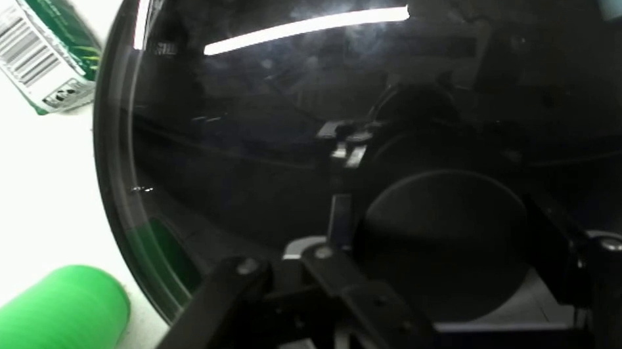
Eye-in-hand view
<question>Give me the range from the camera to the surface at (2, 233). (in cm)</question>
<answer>The surface at (2, 233) sits about 31.0 cm away.</answer>
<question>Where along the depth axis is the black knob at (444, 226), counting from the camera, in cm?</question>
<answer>It's about 14.7 cm away.</answer>
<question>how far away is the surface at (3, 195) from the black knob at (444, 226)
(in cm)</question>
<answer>I'd say 27.0 cm.</answer>
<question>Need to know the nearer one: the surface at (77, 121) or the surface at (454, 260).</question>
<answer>the surface at (454, 260)</answer>
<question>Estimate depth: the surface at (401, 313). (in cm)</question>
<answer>The surface at (401, 313) sits about 8.9 cm away.</answer>
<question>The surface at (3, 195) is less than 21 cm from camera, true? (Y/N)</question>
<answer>N</answer>
